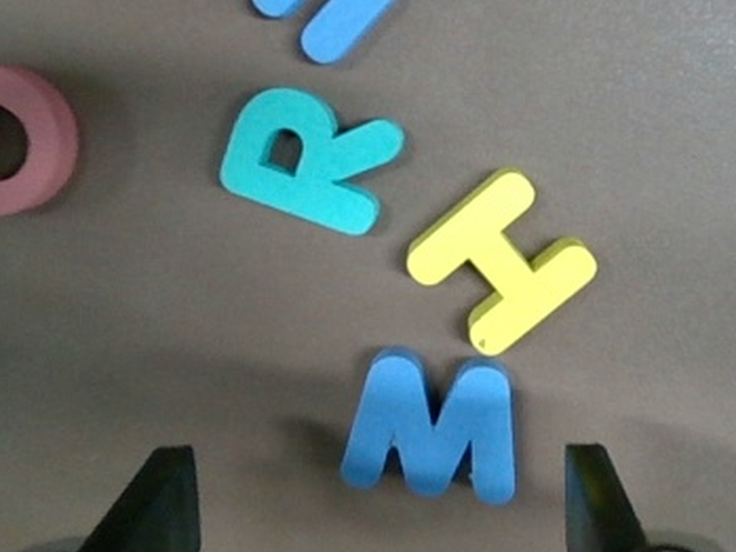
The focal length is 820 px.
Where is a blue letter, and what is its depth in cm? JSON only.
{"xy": [475, 418], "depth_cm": 17.6}
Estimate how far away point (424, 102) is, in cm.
17.5
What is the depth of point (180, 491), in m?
0.144
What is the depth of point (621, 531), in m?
0.120
